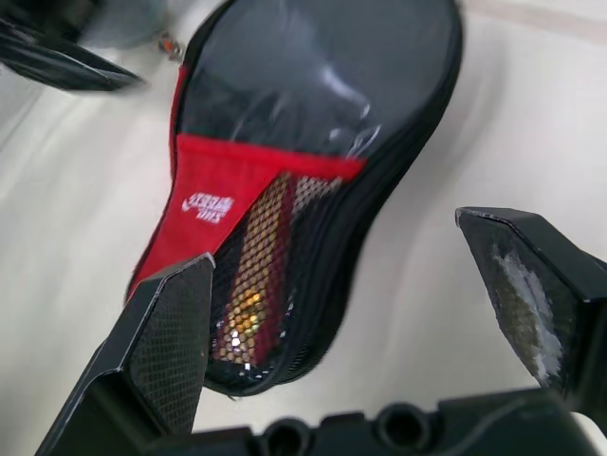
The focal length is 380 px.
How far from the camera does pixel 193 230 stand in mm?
188

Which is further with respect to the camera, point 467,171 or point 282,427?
point 467,171

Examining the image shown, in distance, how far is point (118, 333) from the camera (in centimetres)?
6.5

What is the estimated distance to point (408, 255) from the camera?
169 mm

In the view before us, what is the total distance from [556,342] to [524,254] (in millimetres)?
17

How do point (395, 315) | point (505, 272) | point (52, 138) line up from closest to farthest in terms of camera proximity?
point (505, 272), point (395, 315), point (52, 138)

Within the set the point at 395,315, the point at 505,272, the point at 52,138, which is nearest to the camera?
the point at 505,272

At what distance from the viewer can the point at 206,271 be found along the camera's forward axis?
10.0cm

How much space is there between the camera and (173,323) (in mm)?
76

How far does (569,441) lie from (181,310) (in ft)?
0.224

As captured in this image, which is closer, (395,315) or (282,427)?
(282,427)

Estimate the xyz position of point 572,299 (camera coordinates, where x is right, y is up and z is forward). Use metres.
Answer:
(0.045, -0.012, 0.060)

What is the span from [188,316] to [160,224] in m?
0.127

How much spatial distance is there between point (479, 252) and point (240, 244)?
112mm

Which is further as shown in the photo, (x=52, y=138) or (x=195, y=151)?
(x=52, y=138)

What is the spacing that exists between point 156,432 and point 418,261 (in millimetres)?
130

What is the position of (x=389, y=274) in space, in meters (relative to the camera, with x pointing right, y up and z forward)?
(0.041, -0.021, 0.169)

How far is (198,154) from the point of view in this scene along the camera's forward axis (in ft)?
0.676

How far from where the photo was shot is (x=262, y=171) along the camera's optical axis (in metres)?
0.189

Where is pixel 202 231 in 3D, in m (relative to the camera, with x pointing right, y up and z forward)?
(-0.048, -0.002, 0.186)

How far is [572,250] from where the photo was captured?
6.7 cm

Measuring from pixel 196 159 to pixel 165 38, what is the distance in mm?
121

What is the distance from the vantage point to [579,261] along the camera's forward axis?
65mm
